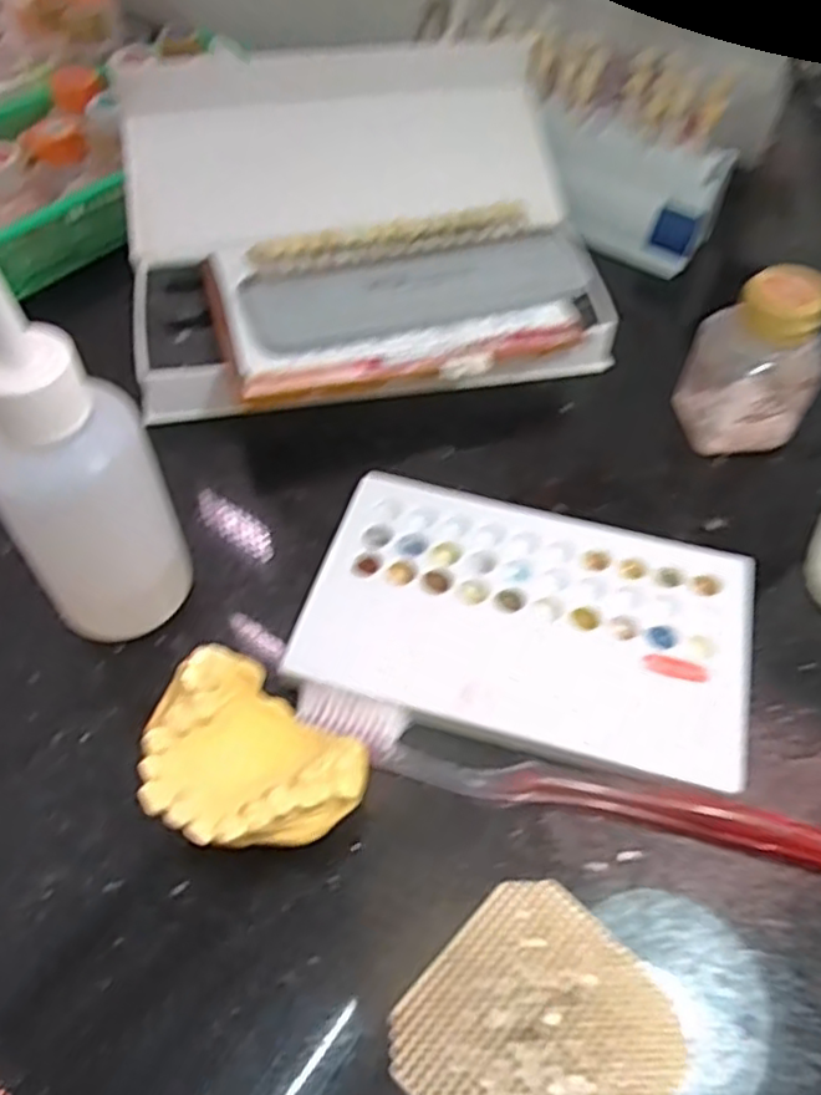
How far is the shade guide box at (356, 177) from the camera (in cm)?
38.8
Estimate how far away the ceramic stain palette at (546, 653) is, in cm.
29.3
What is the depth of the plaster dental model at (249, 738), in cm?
24.5
